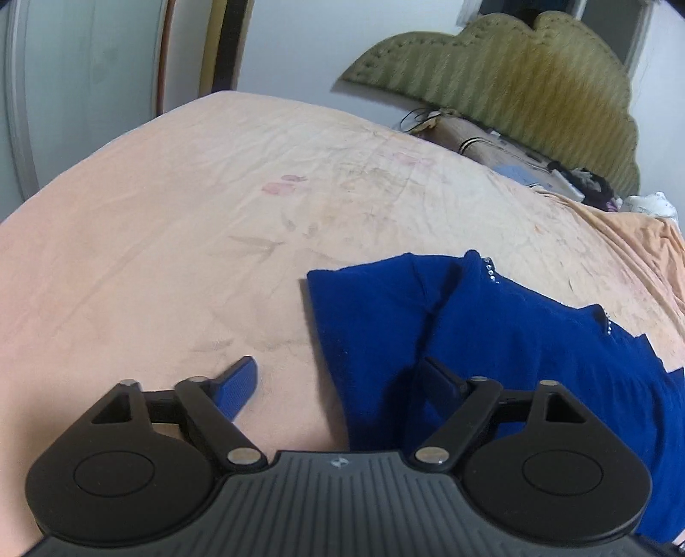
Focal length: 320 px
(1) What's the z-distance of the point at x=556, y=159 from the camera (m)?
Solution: ~1.295 metres
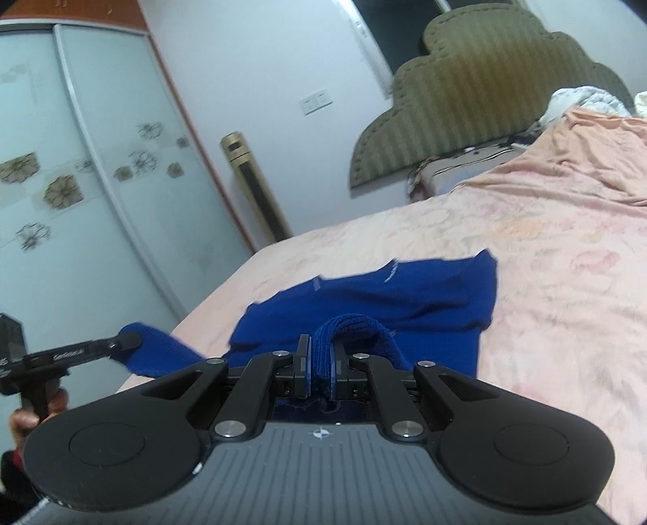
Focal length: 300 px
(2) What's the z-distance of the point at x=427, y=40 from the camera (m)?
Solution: ~1.166 metres
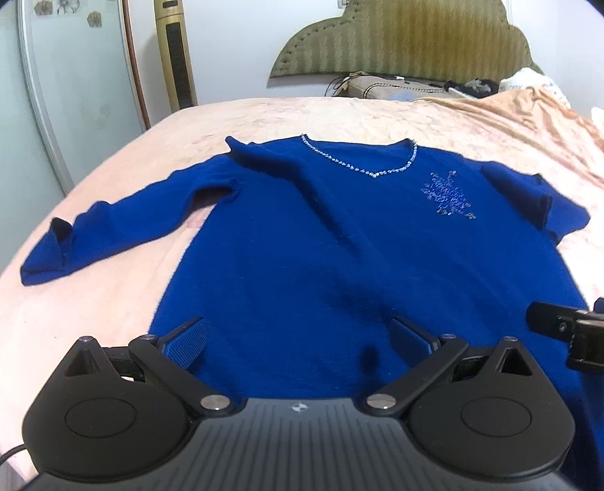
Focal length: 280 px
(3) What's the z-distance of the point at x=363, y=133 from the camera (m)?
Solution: ~0.478 metres
